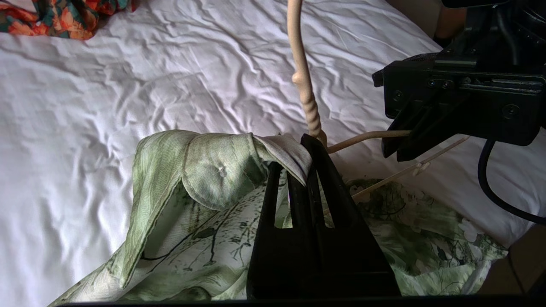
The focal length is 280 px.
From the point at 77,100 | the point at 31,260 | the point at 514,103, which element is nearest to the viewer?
the point at 514,103

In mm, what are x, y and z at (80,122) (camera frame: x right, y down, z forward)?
(-415, -75, 592)

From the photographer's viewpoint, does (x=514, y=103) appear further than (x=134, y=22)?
No

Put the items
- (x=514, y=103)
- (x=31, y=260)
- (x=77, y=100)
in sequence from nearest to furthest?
(x=514, y=103) → (x=31, y=260) → (x=77, y=100)

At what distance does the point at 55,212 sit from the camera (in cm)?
49.9

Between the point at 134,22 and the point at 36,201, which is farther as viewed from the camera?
the point at 134,22

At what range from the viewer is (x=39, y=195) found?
511 millimetres

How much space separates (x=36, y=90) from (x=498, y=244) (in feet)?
3.227

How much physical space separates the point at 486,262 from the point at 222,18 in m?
0.787

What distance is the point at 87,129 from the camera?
22.97 inches

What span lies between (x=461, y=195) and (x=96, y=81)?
0.818 metres

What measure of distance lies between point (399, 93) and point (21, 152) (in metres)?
0.695

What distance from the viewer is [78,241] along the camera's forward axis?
480 mm

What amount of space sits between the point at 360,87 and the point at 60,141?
65.1cm

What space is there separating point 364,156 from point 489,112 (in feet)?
1.193

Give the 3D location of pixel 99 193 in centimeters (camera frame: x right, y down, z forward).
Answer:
(-32.5, 6.8, 51.4)

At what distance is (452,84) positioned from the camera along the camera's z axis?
0.196 meters

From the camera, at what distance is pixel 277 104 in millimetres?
603

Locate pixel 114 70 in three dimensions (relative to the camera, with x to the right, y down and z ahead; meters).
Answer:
(-0.385, -0.211, 0.666)

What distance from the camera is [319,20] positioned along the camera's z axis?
71.7 cm

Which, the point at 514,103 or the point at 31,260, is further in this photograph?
the point at 31,260

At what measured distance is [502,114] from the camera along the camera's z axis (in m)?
0.187

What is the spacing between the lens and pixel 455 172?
0.536m
